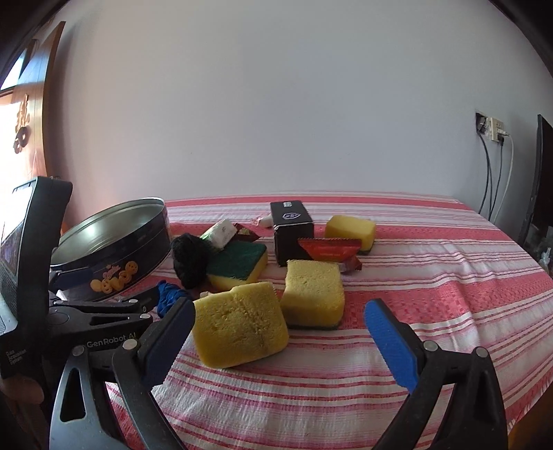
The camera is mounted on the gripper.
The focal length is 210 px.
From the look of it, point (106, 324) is 8.9 cm from the camera.
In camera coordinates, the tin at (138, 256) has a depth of 23.3 cm.
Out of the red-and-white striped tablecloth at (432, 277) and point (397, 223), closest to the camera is the red-and-white striped tablecloth at (432, 277).
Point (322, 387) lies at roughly 11.8 cm from the camera.
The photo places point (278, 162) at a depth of 52.3 cm.
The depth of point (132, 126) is 49.5 cm.
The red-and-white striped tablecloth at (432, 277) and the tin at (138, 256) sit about 36.7 cm from each other.
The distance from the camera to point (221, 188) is 57.4 cm.
